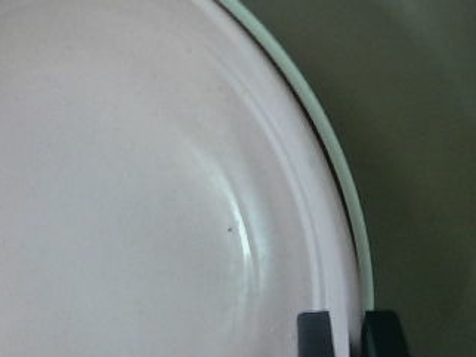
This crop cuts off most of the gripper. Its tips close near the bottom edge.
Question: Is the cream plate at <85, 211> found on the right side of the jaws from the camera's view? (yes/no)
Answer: No

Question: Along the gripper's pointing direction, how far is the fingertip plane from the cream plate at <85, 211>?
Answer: Approximately 5.5 cm.

